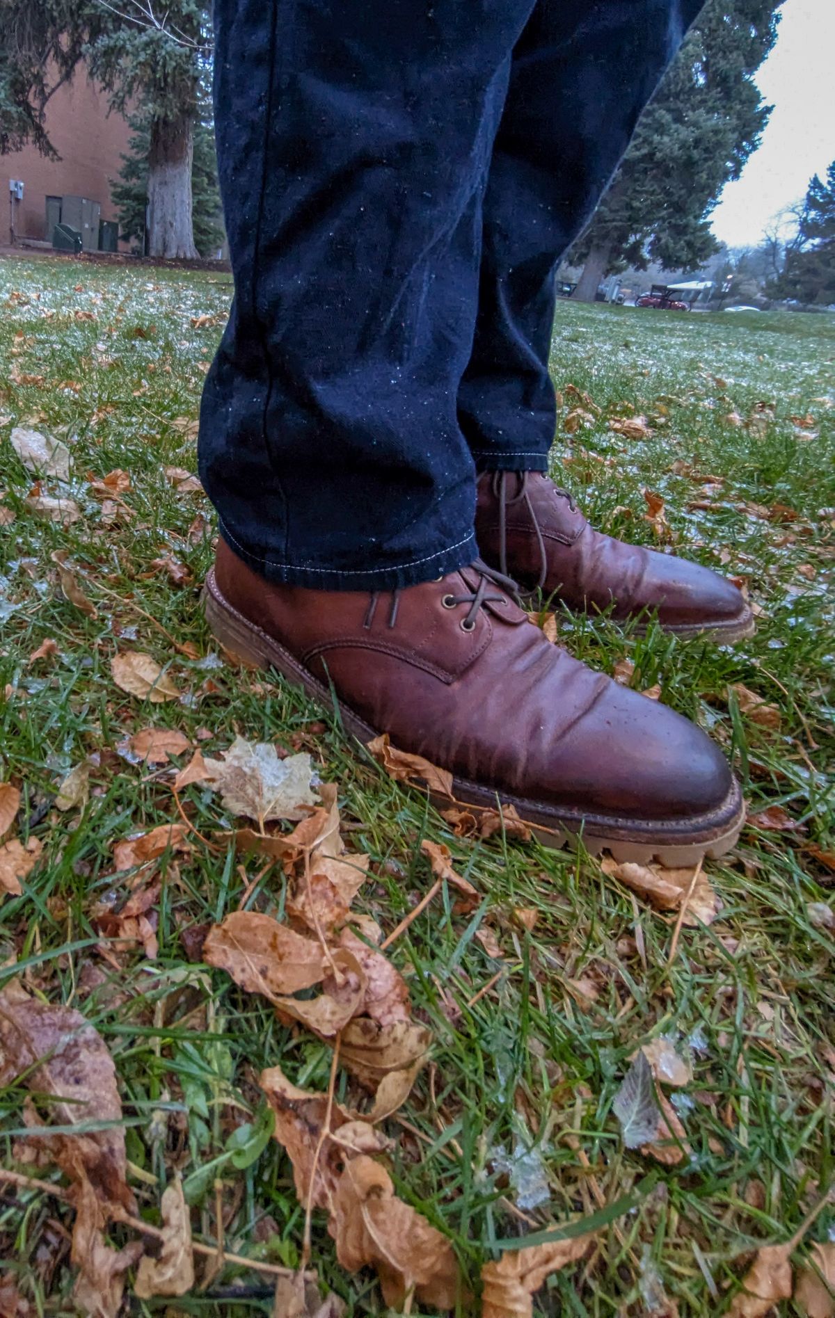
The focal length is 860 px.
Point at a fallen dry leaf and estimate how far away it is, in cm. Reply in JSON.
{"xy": [391, 1238], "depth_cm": 28.0}
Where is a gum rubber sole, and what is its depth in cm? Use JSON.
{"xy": [476, 793], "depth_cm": 44.8}
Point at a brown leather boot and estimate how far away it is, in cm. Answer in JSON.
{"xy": [491, 705], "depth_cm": 45.2}
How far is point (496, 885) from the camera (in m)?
0.406
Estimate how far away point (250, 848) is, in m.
0.392
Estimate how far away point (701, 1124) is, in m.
0.326
